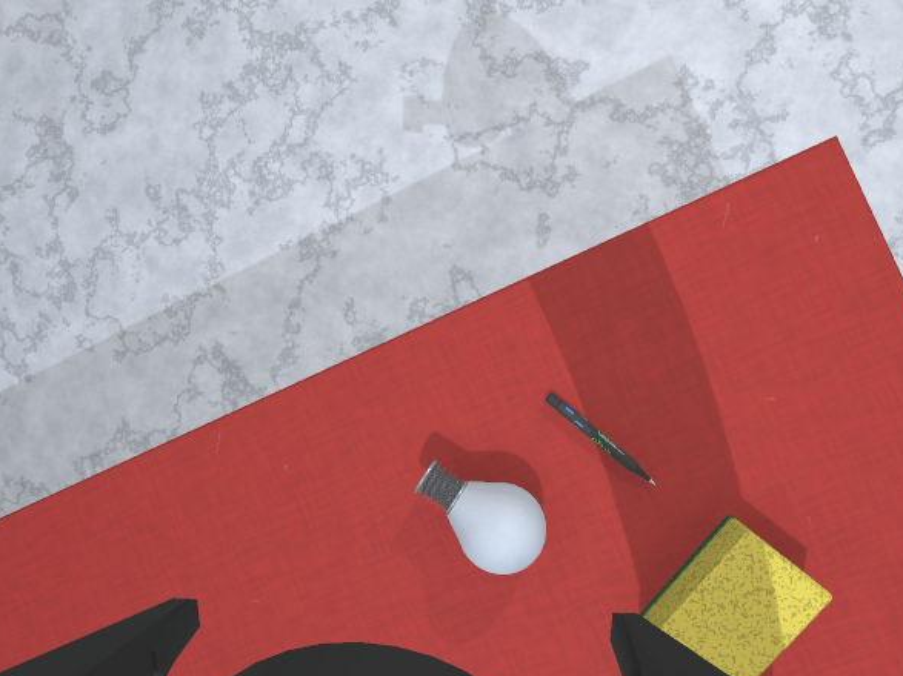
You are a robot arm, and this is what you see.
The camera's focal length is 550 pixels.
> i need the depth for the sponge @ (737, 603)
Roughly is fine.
32 cm
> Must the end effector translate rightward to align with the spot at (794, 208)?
yes
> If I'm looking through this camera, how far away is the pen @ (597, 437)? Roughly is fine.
36 cm
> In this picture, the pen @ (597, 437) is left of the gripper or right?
right
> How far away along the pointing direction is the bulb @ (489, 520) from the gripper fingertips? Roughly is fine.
17 cm
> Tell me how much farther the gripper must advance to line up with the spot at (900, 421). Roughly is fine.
20 cm
